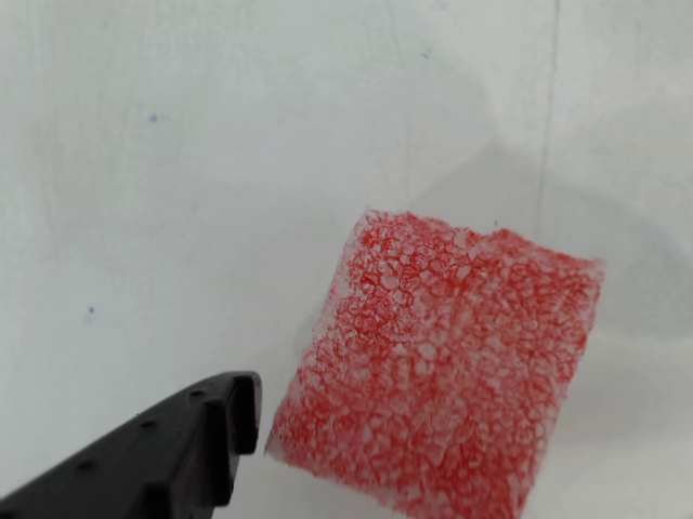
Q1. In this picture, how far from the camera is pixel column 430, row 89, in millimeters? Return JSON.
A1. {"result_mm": 161}

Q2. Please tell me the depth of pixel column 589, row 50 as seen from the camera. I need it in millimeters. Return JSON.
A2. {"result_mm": 155}

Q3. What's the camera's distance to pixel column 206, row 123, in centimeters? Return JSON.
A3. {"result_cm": 16.8}

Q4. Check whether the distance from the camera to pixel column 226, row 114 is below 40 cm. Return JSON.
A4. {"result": true}

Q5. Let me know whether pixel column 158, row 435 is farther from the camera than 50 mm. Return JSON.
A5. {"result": true}

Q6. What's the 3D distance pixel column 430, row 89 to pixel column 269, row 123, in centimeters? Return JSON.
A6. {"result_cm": 3.8}

